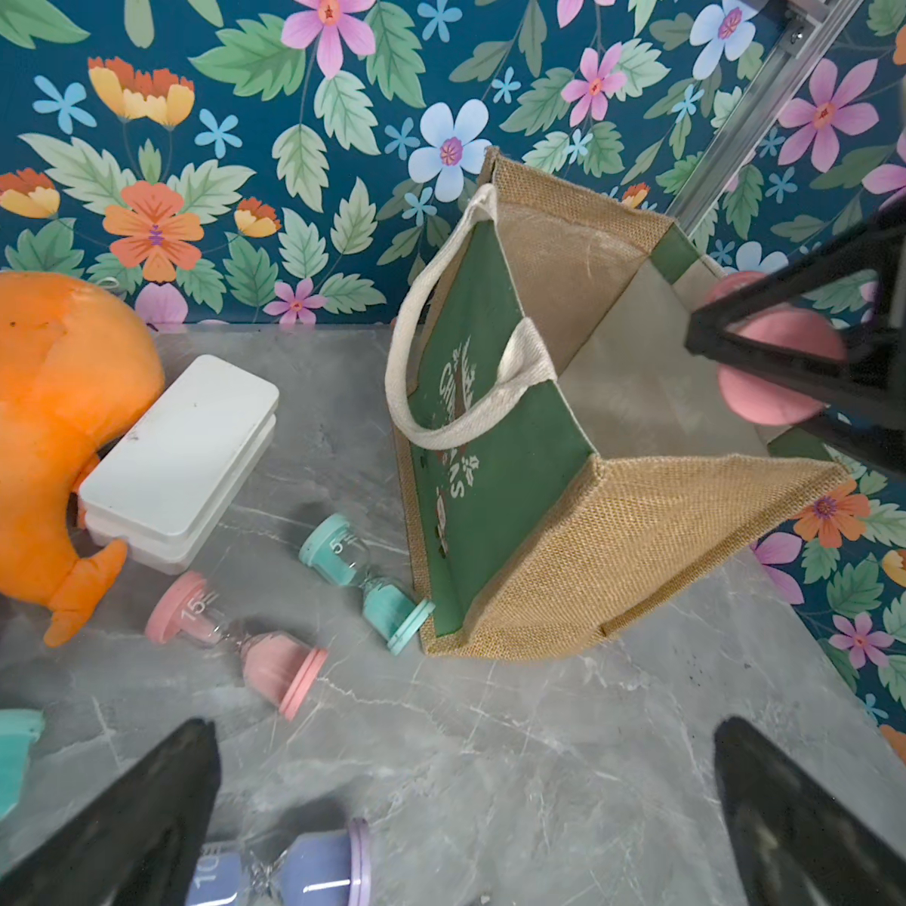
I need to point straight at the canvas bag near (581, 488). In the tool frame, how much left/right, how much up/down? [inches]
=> Aligning the claw with the canvas bag near (581, 488) in the gripper frame takes 1.9 in to the right and 1.2 in down.
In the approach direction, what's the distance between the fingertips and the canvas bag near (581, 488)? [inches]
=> The fingertips would draw level with the canvas bag after a forward move of 5.5 in.
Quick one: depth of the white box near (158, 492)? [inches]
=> The white box appears at a camera distance of 12.6 in.
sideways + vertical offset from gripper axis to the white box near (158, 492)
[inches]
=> The alignment correction needed for the white box near (158, 492) in the gripper frame is 7.8 in to the left and 3.0 in down.
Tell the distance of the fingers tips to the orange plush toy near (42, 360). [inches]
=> Straight-line range from the fingertips to the orange plush toy: 13.7 in.
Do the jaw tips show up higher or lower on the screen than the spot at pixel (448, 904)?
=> In the image, the jaw tips appear higher than the spot at pixel (448, 904).
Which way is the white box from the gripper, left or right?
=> Relative to the gripper, the white box is on the left.
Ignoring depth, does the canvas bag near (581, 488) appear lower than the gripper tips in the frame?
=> No.
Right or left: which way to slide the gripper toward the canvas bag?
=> Relative to the end effector, the canvas bag falls on the right.
